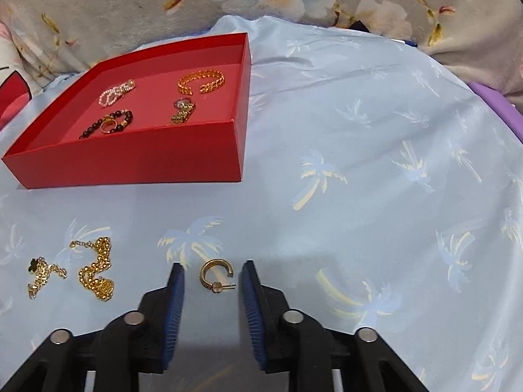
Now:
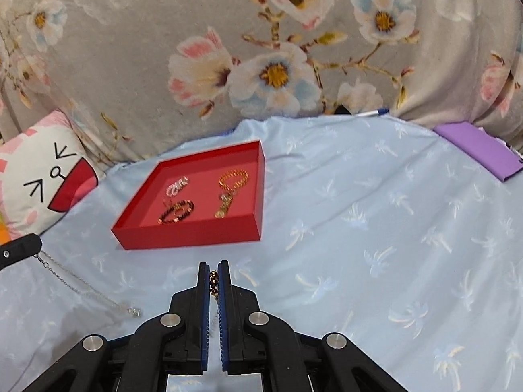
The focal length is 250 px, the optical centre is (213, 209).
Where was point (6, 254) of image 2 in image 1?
moved
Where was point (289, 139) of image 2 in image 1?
[289, 41]
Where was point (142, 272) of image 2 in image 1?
[34, 230]
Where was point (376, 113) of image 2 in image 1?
[403, 43]
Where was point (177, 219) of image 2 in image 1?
[102, 135]
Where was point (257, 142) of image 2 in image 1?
[242, 35]
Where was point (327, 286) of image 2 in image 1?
[380, 306]
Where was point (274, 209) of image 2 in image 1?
[267, 127]
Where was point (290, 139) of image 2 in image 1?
[292, 41]
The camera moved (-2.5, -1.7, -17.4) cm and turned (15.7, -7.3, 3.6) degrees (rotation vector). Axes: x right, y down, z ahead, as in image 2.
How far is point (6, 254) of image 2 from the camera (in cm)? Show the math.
Match in image 1: it moved, so can't triangulate
Depth by eye ~ 14.4 cm
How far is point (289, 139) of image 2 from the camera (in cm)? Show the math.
Match in image 1: (289, 41)
Lens distortion: too large to triangulate
Depth by eye ~ 50.9 cm
